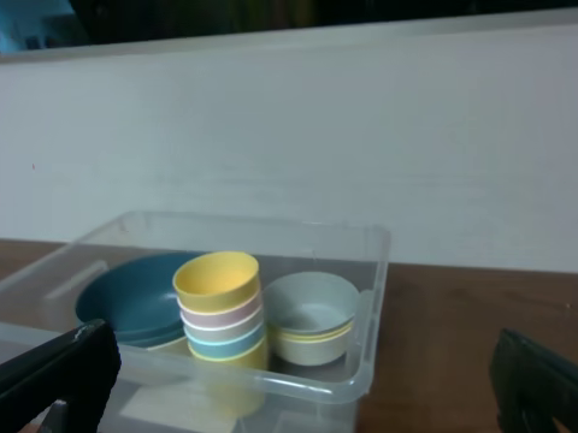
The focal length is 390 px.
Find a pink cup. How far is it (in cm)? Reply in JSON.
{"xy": [218, 319], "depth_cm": 31.6}
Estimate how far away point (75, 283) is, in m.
0.46
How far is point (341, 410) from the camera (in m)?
0.26
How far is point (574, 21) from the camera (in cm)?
48.8
